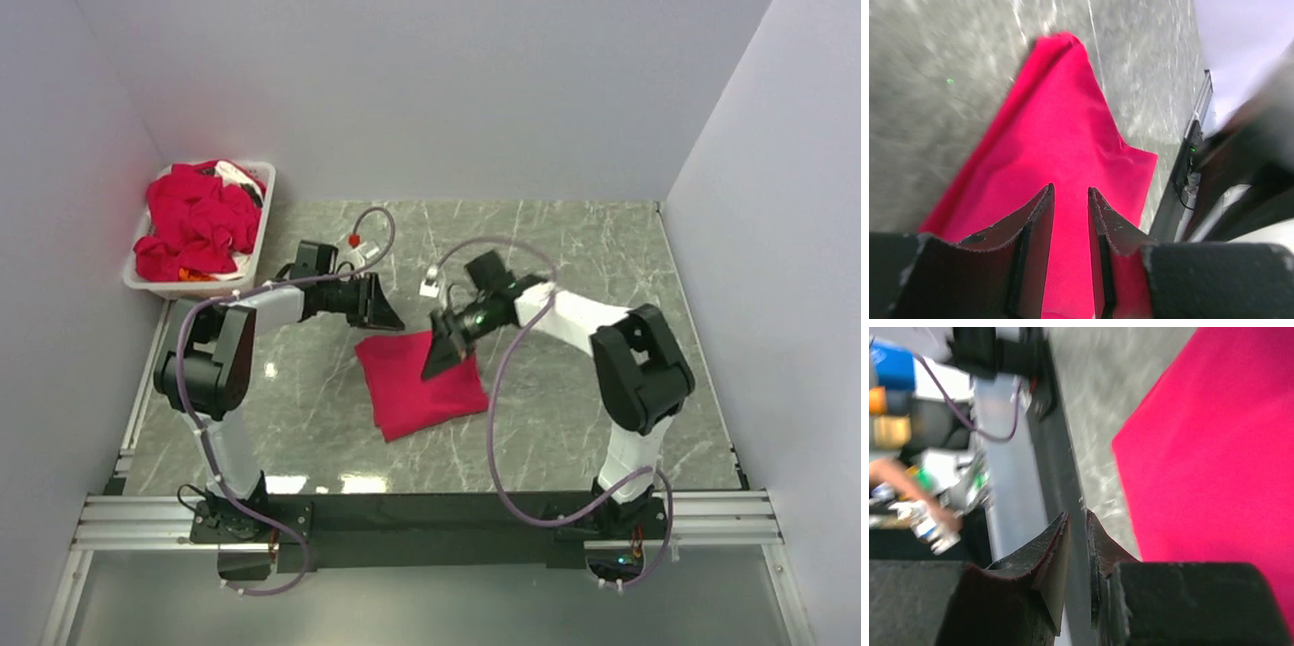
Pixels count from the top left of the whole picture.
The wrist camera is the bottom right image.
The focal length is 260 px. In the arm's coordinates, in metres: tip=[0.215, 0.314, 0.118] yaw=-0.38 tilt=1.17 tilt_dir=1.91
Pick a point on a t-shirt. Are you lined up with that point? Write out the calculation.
T-shirt: pixel (1214, 460)
Where the gripper would land if lowered straight down: (1198, 500)
Gap right in the picture ≈ 0.018 m
Gap up in the picture ≈ 0.032 m
Picture right, in the arm's axes = (cos(yaw), sin(yaw)) = (cos(-0.38), sin(-0.38)) = (0.929, -0.371)
Picture up, in the arm's axes = (-sin(yaw), cos(yaw)) = (0.371, 0.929)
Move = gap right * picture right + gap up * picture up = 0.018 * (0.929, -0.371) + 0.032 * (0.371, 0.929) = (0.029, 0.023) m
Target = tip + move = (0.215, 0.314) + (0.029, 0.023) = (0.244, 0.337) m
Distance to move = sqrt(0.029^2 + 0.023^2) = 0.037 m
Lined up (within 0.02 m)? 0.037 >= 0.02, so no
